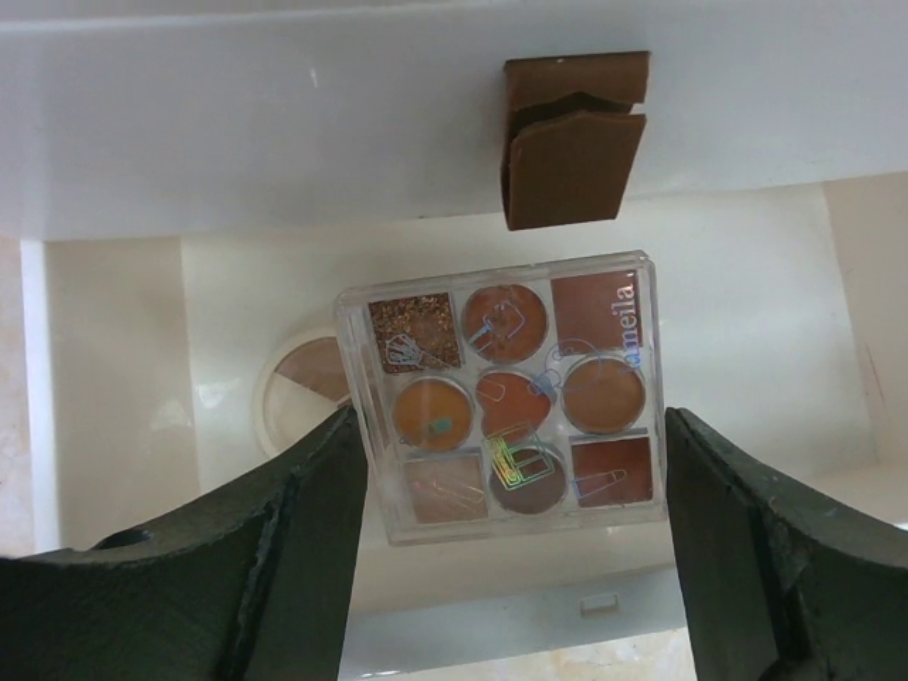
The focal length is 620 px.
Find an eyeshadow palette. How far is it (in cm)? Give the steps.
Location: (501, 358)
Edge pixels: (361, 421), (659, 384)
Apparent size = √((659 − 361)² + (421 − 384)²) = 300 px
Physical size ≈ 6.6 cm
Distance = focal length × physical size ÷ apparent size = 620 × 6.6 ÷ 300 = 13.6 cm
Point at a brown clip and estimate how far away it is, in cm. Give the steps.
Location: (572, 138)
Edge pixels: (505, 138), (637, 144)
Apparent size = √((637 − 505)² + (144 − 138)²) = 132 px
Physical size ≈ 2.1 cm
Distance = focal length × physical size ÷ apparent size = 620 × 2.1 ÷ 132 = 9.9 cm
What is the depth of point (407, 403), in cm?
13.3
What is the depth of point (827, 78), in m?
0.102
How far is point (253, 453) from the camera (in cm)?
20.6
